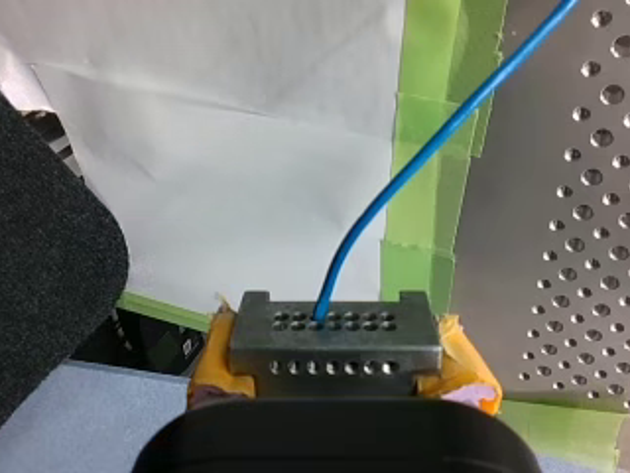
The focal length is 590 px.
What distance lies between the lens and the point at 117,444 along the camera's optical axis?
0.50m

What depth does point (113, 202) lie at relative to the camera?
45.7cm

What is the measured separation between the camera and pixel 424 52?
0.865 ft

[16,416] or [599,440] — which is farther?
[16,416]

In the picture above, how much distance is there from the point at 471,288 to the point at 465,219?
5.0 cm

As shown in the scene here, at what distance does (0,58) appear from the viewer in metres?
0.42

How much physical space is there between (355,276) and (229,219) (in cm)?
9.3

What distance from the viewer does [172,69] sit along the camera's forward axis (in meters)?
0.35

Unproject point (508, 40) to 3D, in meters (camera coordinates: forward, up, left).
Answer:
(0.247, 0.081, -0.080)

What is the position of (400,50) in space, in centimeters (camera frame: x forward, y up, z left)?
(26.9, 8.4, -3.9)

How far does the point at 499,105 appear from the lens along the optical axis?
26.6cm

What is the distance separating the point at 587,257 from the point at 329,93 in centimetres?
15.3

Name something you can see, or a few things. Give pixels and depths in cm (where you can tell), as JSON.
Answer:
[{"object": "blue cable", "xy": [422, 156]}, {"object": "white sheet", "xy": [229, 148], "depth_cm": 35.9}, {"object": "green tape", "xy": [420, 207], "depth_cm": 31.9}]

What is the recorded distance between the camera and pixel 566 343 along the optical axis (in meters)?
0.34

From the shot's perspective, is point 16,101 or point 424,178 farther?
point 16,101

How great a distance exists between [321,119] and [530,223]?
11.9cm

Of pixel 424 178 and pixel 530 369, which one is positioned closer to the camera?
pixel 424 178

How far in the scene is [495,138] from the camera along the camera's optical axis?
27.6 centimetres
